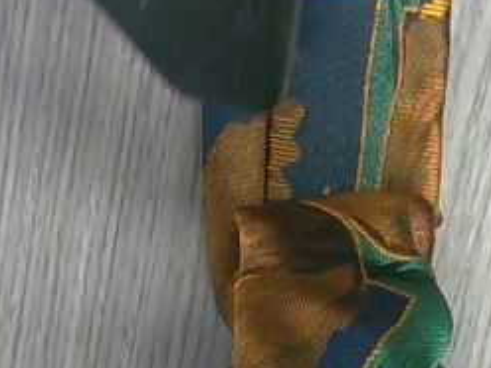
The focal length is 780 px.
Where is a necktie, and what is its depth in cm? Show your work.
Position in the image: (321, 183)
Opposite edges: (205, 184), (438, 203)
Apparent span = √((438 − 205)² + (203 − 184)²) = 234 px
True span ≈ 4.3 cm
Distance from the camera = focal length × true span / apparent span = 780 × 4.3 / 234 = 14.3 cm
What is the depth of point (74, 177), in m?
0.150
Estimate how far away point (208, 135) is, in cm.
14.4
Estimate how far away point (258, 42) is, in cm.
7.7
